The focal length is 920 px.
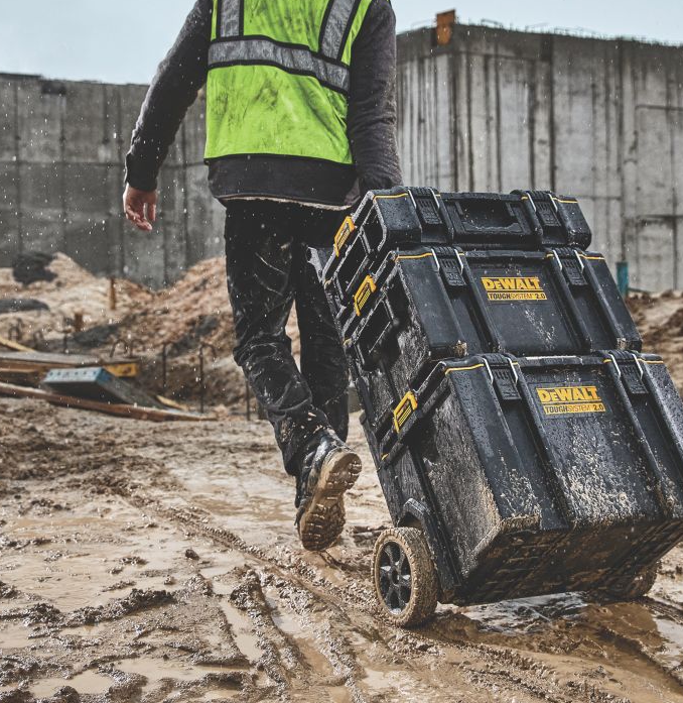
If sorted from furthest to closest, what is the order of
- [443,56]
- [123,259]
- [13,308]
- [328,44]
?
[123,259], [13,308], [443,56], [328,44]

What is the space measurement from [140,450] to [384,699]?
3.77 m

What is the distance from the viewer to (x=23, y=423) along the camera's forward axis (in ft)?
21.1

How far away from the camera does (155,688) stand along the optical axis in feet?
6.68

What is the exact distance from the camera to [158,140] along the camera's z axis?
11.2 feet

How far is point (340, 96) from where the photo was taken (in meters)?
3.19

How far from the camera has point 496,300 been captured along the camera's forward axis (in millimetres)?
2494

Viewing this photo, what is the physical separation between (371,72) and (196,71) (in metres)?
0.64

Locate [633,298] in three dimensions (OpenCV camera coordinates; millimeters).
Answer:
(3347, -618, 10733)

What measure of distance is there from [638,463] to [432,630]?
2.24ft

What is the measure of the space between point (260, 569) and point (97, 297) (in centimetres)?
1550

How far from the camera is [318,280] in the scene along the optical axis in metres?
3.31

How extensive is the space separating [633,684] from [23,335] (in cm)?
1438

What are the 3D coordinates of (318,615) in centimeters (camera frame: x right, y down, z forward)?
(-6, 73, 256)

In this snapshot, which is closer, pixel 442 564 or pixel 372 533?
pixel 442 564

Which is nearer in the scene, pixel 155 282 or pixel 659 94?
pixel 659 94

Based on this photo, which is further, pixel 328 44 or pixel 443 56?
pixel 443 56

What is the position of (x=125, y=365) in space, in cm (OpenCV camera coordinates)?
(-216, 14, 911)

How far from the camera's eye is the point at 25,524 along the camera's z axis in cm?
363

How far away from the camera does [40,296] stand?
17.5m

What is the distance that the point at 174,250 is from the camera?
19.7m

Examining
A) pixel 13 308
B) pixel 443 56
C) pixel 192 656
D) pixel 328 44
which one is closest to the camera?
pixel 192 656

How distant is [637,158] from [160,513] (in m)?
13.1
